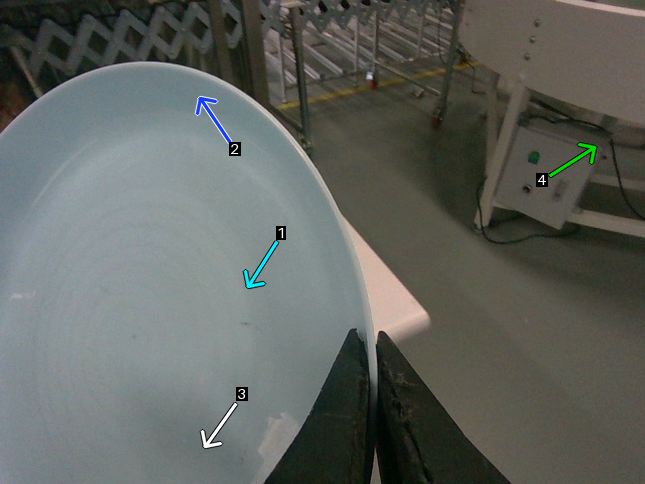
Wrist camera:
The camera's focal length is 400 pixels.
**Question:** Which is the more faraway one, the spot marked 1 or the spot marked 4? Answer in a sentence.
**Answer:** The spot marked 4 is further.

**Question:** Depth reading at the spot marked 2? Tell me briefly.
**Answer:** Estimated at 0.119 metres.

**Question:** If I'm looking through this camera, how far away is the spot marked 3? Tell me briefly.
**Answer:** 0.121 metres or so.

